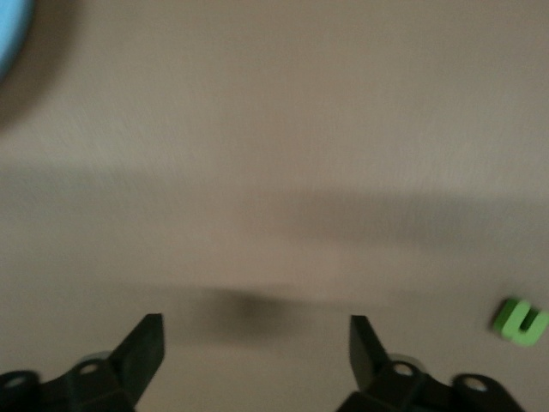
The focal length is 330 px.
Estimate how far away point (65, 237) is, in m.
0.20
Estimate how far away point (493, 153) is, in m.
0.20
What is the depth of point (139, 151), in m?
0.19
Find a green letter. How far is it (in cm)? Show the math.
Position in the image: (521, 320)
Edge pixels: (511, 341), (530, 303)
Span in pixels = sqrt((530 - 511)**2 + (341 - 303)**2) = 42 px
Physical span ~ 2.5 cm
Depth = focal length * physical span / span in pixels = 330 * 2.5 / 42 = 19.6 cm
